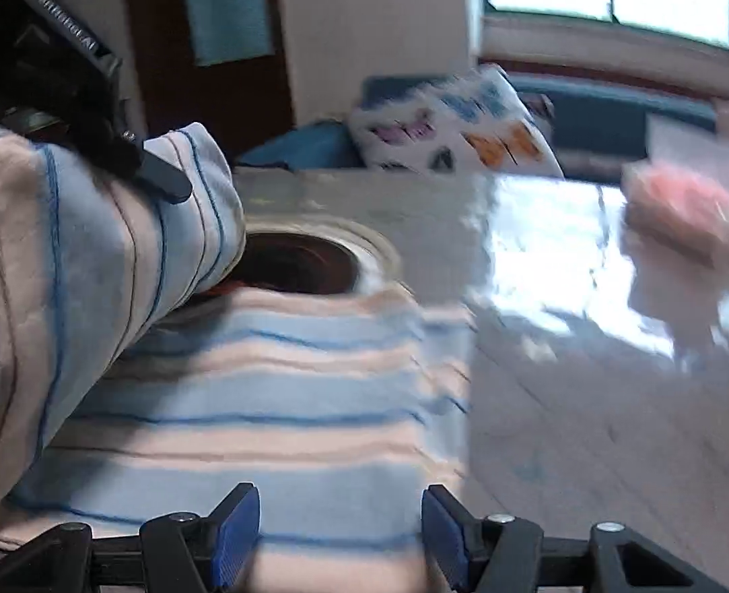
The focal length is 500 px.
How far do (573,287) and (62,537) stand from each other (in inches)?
14.09

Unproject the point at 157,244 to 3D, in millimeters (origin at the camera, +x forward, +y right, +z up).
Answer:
(209, -90, 25)

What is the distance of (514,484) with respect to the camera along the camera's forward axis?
0.202m

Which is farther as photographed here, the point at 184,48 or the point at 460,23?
the point at 184,48

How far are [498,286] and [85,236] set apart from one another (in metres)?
0.278

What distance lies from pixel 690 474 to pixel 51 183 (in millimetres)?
296

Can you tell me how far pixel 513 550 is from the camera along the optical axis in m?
0.078

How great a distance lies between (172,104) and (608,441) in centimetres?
274.3

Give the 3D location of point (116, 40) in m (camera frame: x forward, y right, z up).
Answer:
(2.193, -1.263, 1.409)

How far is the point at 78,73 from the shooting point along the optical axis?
14.8 centimetres

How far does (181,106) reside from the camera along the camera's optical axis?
2.491 metres

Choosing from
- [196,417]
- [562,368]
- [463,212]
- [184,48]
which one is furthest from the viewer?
[184,48]

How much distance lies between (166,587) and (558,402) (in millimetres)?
226

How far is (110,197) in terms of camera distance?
183mm

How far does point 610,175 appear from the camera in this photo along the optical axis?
1.725 meters

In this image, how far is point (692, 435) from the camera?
8.46 inches

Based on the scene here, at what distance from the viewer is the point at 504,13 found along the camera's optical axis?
7.364 feet

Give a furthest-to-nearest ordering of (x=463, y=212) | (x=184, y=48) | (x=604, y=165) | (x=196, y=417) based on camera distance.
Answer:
(x=184, y=48) → (x=604, y=165) → (x=463, y=212) → (x=196, y=417)

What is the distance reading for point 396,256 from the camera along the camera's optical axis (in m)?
0.413

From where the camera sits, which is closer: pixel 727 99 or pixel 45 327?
pixel 45 327

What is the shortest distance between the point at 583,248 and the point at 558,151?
1534 millimetres

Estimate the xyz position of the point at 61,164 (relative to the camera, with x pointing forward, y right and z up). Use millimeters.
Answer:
(156, -108, 52)

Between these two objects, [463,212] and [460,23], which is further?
[460,23]
